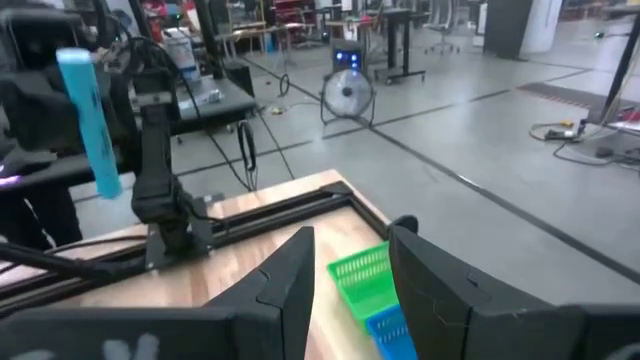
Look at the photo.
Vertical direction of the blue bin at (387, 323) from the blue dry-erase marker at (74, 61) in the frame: down
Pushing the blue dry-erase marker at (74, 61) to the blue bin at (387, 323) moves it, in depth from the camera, farther
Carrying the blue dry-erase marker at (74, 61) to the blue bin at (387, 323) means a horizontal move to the right in the frame.
